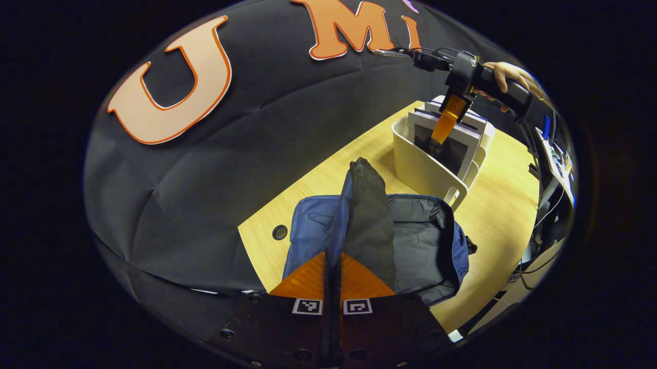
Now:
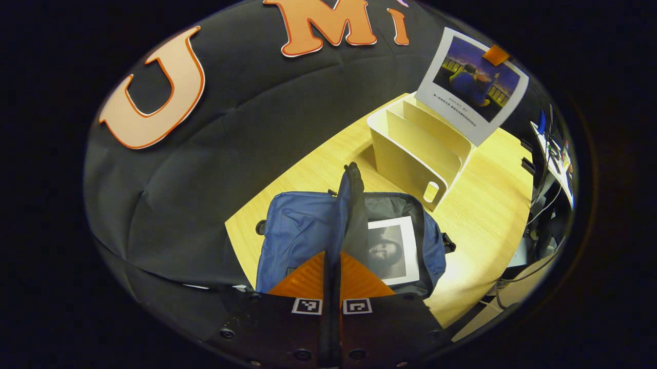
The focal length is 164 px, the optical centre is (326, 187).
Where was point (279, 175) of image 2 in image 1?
[296, 180]
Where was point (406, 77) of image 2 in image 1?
[419, 85]
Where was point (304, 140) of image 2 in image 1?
[324, 145]
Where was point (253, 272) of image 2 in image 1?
[270, 278]
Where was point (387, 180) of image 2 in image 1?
[406, 185]
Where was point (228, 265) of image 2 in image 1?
[241, 270]
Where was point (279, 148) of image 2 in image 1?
[300, 152]
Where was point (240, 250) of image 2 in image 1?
[255, 255]
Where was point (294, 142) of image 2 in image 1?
[314, 147]
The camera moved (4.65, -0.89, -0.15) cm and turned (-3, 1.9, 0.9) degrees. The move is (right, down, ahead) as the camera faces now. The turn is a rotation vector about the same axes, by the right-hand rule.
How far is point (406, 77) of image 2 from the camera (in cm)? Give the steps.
Match in image 1: (419, 85)
Lens distortion: too large to triangulate
Depth ~ 57.7 cm
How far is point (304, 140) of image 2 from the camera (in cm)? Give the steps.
Match in image 1: (324, 145)
Lens distortion: too large to triangulate
Depth ~ 53.4 cm
